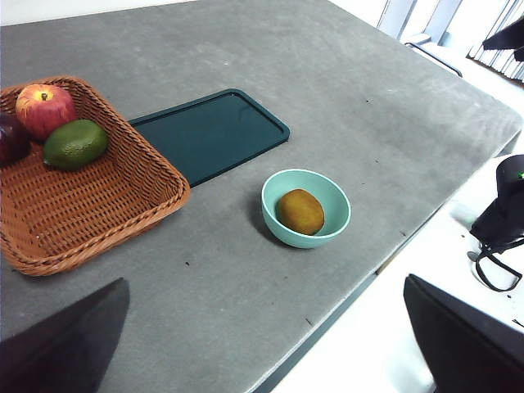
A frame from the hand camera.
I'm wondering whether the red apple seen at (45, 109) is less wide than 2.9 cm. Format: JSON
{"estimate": false}
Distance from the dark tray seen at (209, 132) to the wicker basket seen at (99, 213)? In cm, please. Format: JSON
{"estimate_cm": 23}
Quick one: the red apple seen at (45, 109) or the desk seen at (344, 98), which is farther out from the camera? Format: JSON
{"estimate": "desk"}
